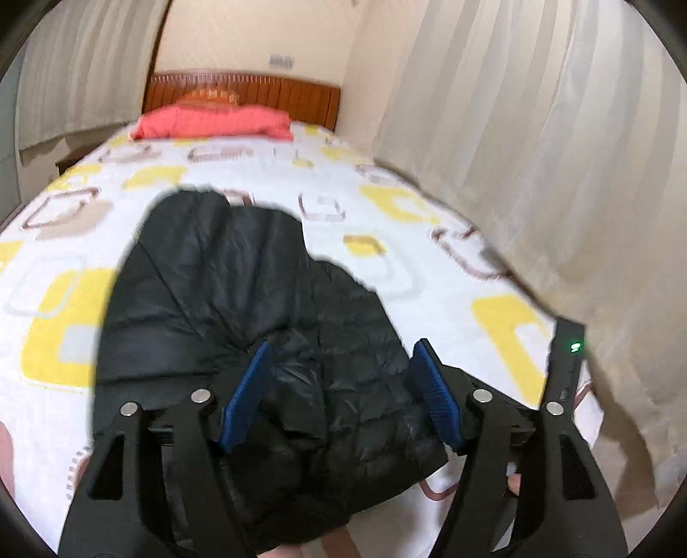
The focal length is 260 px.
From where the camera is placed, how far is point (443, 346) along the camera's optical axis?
0.353 meters

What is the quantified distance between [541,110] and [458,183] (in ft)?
1.174

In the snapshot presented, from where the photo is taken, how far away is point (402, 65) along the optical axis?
792 millimetres

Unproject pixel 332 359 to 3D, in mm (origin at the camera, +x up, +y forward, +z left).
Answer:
(-83, 259, 11)

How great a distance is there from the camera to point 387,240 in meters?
0.556

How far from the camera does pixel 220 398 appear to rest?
0.236ft

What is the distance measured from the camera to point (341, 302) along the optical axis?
0.327 m

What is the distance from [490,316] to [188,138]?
4.304 feet

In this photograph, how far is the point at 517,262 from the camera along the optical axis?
0.513 m

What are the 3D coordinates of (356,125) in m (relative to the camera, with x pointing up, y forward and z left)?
(0.878, 1.352, -0.077)

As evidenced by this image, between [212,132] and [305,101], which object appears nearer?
[212,132]

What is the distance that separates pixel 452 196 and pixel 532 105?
1.278ft

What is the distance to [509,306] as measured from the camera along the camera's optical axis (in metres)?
0.477

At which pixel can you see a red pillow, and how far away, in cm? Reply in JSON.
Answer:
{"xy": [214, 122], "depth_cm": 101.0}

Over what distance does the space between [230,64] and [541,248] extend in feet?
6.144

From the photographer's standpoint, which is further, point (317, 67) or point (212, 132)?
point (317, 67)

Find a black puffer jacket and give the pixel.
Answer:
(241, 300)

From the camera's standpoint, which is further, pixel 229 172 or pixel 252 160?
pixel 252 160

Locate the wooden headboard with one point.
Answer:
(241, 92)

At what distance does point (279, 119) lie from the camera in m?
1.144

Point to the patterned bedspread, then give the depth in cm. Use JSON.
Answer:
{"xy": [386, 180], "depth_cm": 92.1}
